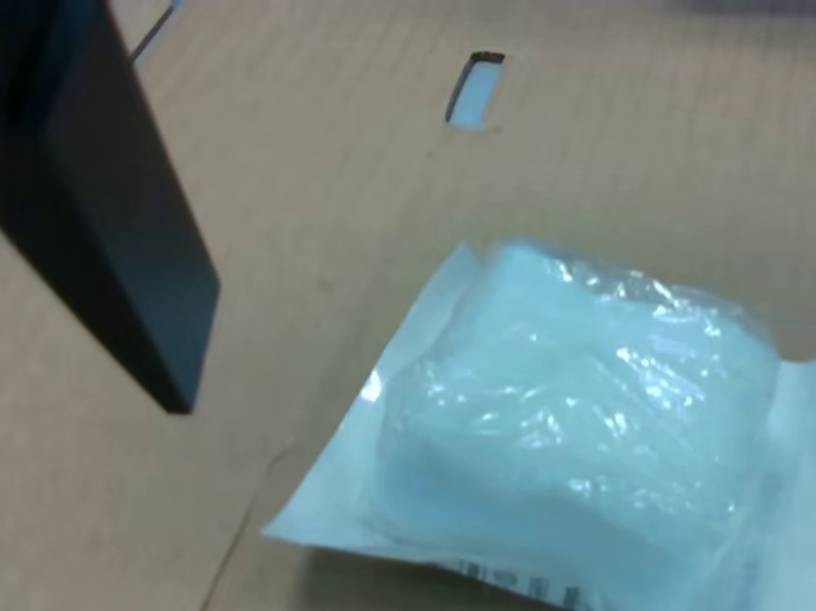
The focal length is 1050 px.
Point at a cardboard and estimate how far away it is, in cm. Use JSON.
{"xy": [792, 162], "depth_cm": 22.4}
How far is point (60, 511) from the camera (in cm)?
17.5
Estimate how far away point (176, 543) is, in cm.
17.1
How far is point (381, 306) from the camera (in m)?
0.20
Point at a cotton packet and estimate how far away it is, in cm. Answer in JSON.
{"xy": [579, 434], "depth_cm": 14.5}
